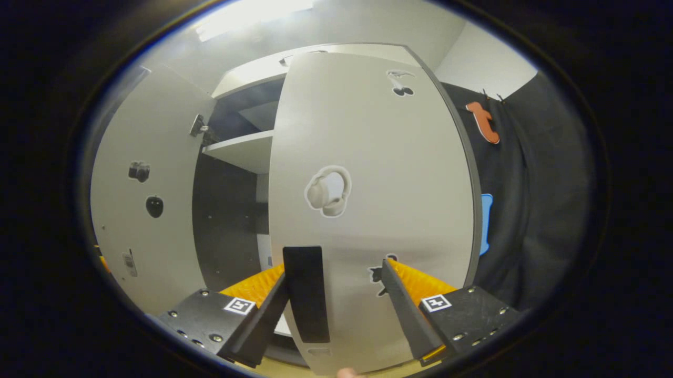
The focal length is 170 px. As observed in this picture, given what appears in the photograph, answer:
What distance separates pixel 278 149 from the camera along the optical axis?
0.612ft

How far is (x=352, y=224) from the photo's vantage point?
17.5 cm

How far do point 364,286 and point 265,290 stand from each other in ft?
0.385

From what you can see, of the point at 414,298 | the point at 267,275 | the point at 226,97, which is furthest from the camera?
the point at 226,97

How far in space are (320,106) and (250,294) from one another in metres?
0.237

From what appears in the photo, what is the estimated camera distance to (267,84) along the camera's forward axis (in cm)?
27.8

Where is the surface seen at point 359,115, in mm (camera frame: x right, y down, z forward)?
(29, -111, 192)

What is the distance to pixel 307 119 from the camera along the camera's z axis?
0.630 ft

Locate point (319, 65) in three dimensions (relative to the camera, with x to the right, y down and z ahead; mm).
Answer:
(-30, -247, 209)

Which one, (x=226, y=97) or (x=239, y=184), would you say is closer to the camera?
(x=226, y=97)

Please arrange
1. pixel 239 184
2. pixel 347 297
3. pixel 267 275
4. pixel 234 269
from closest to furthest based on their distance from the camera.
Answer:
pixel 267 275 → pixel 347 297 → pixel 234 269 → pixel 239 184

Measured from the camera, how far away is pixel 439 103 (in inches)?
7.81

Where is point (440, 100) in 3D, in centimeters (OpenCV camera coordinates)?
(17.1, -17.5, 20.0)

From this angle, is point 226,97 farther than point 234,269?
No

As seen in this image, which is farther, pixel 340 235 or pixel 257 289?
pixel 340 235

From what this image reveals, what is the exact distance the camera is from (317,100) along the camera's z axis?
19.6 centimetres

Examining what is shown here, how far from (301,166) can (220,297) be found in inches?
6.39

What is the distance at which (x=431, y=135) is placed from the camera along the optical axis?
0.621 ft

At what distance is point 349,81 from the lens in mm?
201

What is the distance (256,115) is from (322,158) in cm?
38.5

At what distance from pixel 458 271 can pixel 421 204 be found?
5.09 inches

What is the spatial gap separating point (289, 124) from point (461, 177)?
0.239 meters

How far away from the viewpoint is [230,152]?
0.312m
